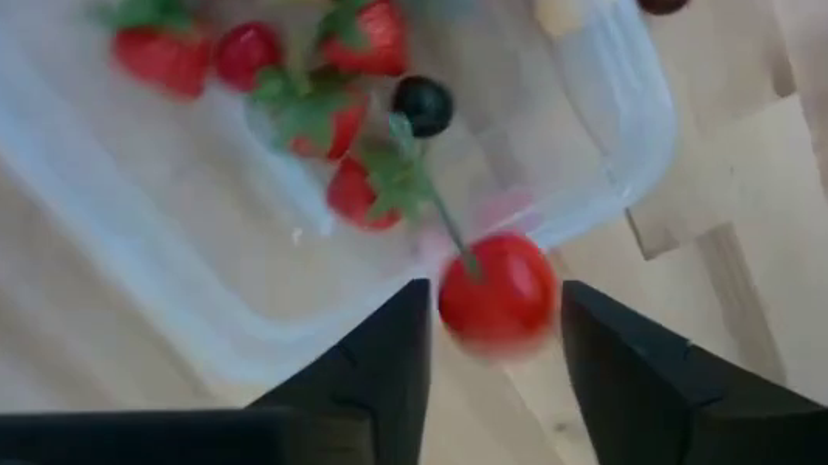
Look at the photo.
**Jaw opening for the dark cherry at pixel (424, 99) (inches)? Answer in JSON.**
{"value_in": 0.9}

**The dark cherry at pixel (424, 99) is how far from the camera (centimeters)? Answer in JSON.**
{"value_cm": 18.9}

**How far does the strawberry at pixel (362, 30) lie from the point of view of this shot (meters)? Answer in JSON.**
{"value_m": 0.168}

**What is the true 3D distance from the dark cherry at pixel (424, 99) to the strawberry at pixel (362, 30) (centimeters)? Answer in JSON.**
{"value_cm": 3.4}

